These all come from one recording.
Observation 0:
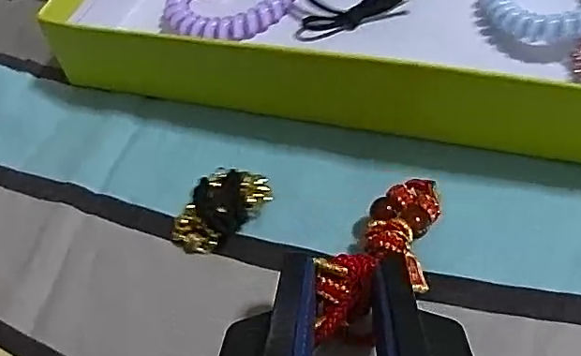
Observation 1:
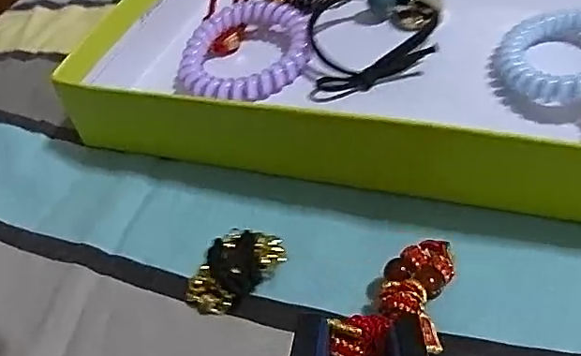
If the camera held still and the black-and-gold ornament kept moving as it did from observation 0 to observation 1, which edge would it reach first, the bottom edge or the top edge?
the bottom edge
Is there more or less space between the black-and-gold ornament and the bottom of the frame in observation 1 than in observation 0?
less
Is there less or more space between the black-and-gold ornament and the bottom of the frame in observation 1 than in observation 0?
less
